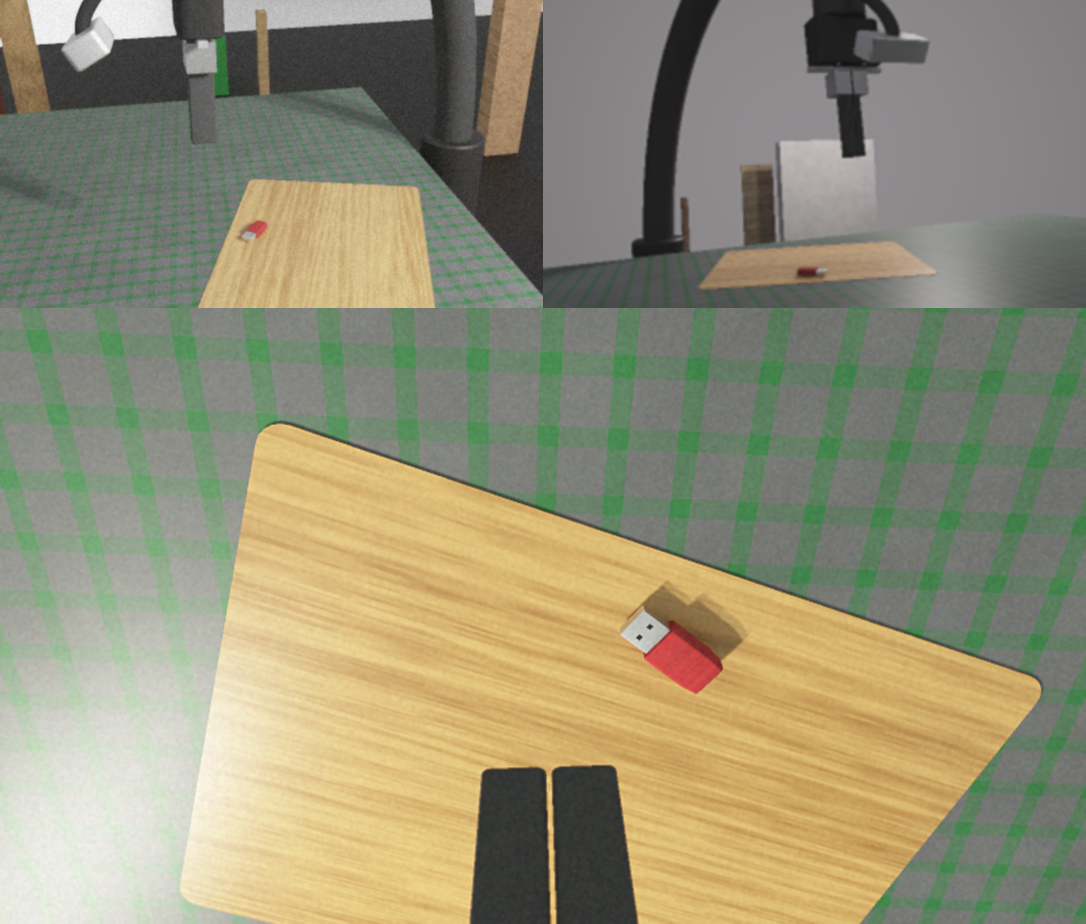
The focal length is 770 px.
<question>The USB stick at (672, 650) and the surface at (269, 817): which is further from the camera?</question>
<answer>the surface at (269, 817)</answer>
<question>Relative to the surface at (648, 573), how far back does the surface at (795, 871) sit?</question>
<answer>6.3cm</answer>
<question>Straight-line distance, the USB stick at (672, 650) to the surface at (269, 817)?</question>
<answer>17.7cm</answer>
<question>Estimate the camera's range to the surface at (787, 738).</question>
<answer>28.5cm</answer>
